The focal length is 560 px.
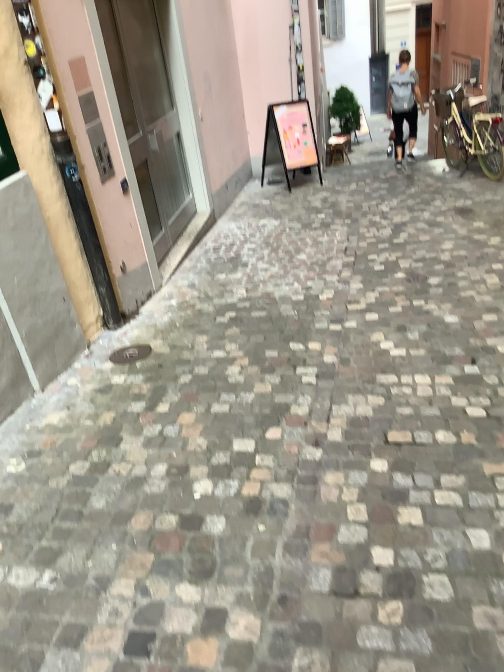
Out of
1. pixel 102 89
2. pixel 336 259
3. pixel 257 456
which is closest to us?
pixel 257 456

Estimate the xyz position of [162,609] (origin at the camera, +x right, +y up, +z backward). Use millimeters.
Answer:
(-262, -834, -1656)

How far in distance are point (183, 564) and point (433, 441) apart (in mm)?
1140

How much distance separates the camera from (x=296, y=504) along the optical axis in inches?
80.3

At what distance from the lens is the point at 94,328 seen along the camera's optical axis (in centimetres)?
359

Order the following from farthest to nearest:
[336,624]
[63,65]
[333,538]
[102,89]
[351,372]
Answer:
[102,89], [63,65], [351,372], [333,538], [336,624]

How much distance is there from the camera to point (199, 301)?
4059 mm

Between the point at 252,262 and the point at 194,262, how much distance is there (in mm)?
546

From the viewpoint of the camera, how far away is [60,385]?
305 centimetres

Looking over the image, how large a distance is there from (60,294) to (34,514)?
5.03 feet

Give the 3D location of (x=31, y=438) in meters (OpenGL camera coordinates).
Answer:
(-1.01, -0.50, -2.56)

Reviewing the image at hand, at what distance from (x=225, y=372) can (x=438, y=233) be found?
9.55 ft

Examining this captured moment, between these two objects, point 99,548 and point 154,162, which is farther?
point 154,162

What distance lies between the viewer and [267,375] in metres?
2.94

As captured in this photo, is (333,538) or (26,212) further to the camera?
(26,212)

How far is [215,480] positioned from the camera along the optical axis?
2.19 m

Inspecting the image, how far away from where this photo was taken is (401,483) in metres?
2.09

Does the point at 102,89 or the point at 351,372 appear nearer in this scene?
the point at 351,372

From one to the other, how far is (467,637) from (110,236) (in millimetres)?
3182

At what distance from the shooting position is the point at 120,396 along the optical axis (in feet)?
9.38

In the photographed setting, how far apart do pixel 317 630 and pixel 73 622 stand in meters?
0.71

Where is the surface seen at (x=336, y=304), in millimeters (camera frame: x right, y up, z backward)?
(576, 164, -3758)

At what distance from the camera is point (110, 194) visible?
384cm
